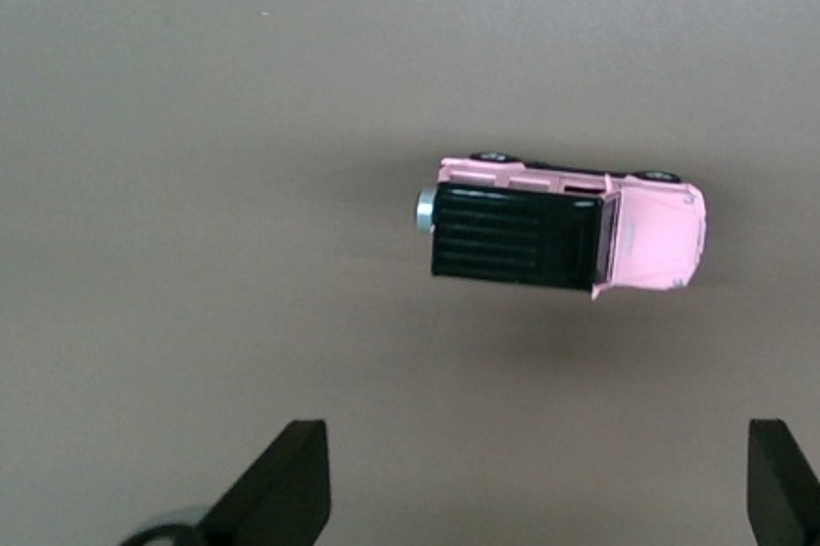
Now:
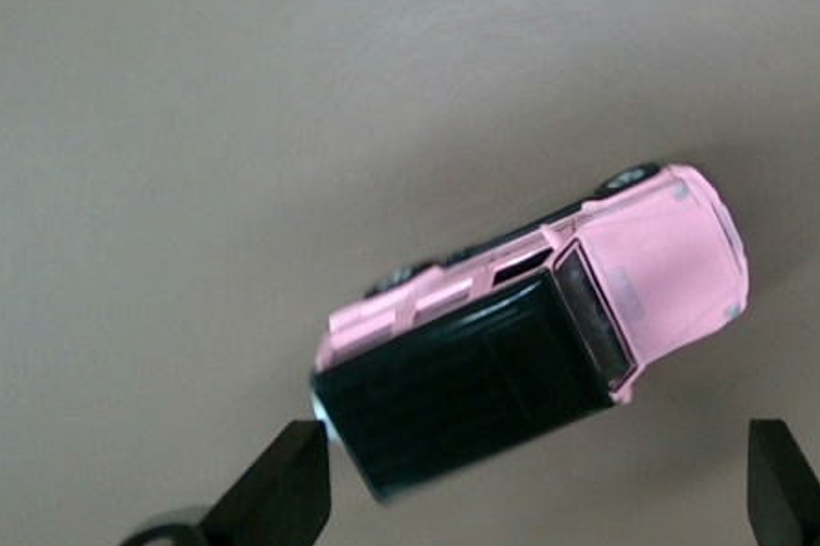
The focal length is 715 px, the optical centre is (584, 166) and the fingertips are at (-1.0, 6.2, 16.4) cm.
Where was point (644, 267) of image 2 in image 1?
[644, 228]
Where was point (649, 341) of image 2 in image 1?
[624, 271]
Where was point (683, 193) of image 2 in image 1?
[689, 202]
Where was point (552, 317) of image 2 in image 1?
[588, 225]
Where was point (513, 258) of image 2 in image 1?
[578, 183]
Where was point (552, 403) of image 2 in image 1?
[561, 274]
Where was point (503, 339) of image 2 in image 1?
[556, 223]
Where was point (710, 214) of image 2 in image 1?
[696, 221]
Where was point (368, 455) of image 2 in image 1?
[443, 244]
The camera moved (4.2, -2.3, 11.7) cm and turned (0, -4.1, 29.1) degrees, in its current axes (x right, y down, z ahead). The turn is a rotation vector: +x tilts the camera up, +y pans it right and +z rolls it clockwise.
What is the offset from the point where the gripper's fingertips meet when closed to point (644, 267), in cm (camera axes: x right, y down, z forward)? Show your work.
Match in image 1: (644, 228)
Lens distortion: small
Corrected for the turn = (644, 228) rotated by (0, 4.1, -29.1) degrees = (717, 178)
Disparity in y = 178 - 267 = -89 px
Pixels from centre = 178 - 166 = 12 px
Depth = (focal length * move down - pixels from centre * move ahead) / disparity = (715 * (-2.3) - 12 * 11.7) / (-89) = (-1644.5 - 140.4) / (-89) = -1784.9 / (-89) = 20.1 cm
Right of the camera = (x - centre x) * depth / focal length = (644 - 584) * 20.1 / 715 = 1.7 cm
Down from the camera = (y - centre y) * depth / focal length = (267 - 166) * 20.1 / 715 = 2.8 cm
Offset = (right, down, depth) - fingertips = (1.7, 2.8, 20.1) - (-1.0, 6.2, 16.4) = (2.7, -3.4, 3.7) cm
Between the fingers? no
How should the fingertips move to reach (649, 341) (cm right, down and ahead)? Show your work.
Match in image 1: (624, 271)
Lens distortion: small
Corrected for the turn = (624, 271) rotated by (0, 4.1, -29.1) degrees = (720, 226)
Disparity in y = 226 - 341 = -115 px
Pixels from centre = 226 - 166 = 60 px
Depth = (focal length * move down - pixels from centre * move ahead) / disparity = (715 * (-2.3) - 60 * 11.7) / (-115) = (-1644.5 - 702) / (-115) = -2346.5 / (-115) = 20.4 cm
Right of the camera = (x - centre x) * depth / focal length = (649 - 584) * 20.4 / 715 = 1.9 cm
Down from the camera = (y - centre y) * depth / focal length = (341 - 166) * 20.4 / 715 = 5.0 cm
Offset = (right, down, depth) - fingertips = (1.9, 5.0, 20.4) - (-1.0, 6.2, 16.4) = (2.9, -1.2, 4.0) cm
Between the fingers? no
